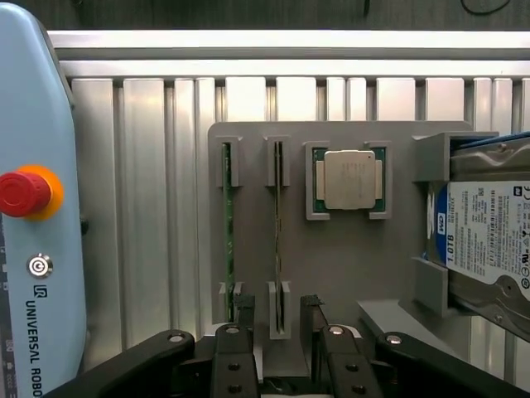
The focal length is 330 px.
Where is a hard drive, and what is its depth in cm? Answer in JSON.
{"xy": [479, 211], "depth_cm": 19.2}
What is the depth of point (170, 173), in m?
0.261
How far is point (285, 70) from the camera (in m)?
0.257
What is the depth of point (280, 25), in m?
1.085
